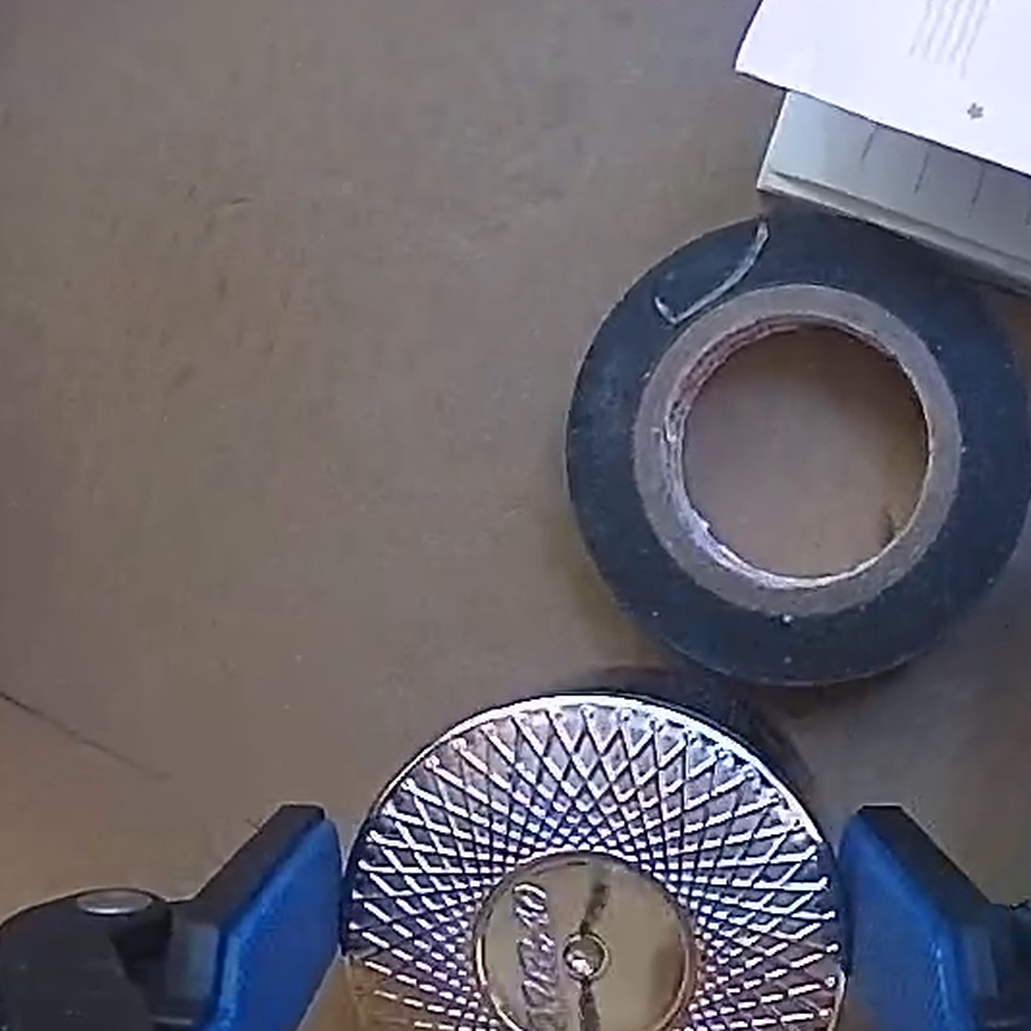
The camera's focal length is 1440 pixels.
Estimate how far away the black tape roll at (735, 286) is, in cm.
20.0
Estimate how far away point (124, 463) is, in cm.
23.5
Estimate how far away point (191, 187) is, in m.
0.235
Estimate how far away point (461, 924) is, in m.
0.117
